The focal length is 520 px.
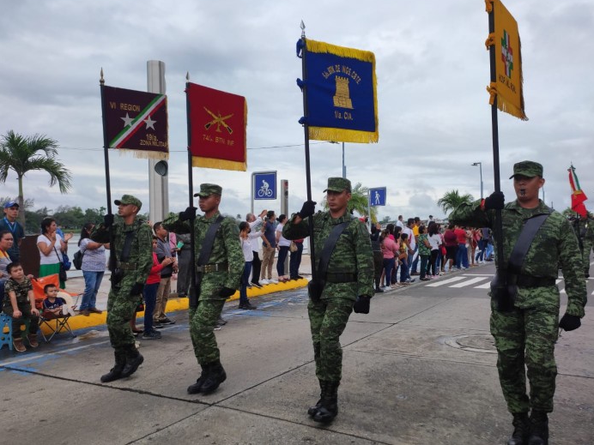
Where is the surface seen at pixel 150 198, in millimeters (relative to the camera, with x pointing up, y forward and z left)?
(516, 11322, 3149)

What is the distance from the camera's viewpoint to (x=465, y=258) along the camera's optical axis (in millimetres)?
19812

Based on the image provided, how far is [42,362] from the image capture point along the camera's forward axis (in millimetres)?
6311

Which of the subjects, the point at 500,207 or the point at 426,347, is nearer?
the point at 500,207

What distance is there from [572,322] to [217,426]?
8.88ft

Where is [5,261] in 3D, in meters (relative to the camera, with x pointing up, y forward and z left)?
(-0.55, 7.51, 4.13)

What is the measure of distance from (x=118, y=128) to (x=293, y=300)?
5573 mm

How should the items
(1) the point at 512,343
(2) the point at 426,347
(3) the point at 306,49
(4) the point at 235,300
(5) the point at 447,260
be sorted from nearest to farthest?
(1) the point at 512,343, (3) the point at 306,49, (2) the point at 426,347, (4) the point at 235,300, (5) the point at 447,260

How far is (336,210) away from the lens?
455 cm

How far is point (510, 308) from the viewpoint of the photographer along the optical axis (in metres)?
3.53

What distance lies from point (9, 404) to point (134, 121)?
4.20 meters

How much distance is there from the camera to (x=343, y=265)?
433cm

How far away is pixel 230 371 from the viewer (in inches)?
222

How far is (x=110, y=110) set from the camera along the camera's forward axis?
7.00 meters

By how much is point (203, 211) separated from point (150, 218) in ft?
21.4

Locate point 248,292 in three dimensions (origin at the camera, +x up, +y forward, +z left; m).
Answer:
(-1.63, 12.07, 1.12)

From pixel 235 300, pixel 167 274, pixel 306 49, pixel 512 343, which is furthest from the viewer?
pixel 235 300

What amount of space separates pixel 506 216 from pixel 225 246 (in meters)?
2.67

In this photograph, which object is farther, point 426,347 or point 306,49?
point 426,347

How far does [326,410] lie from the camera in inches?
159

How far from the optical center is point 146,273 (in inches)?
224

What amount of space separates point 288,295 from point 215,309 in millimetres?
7275
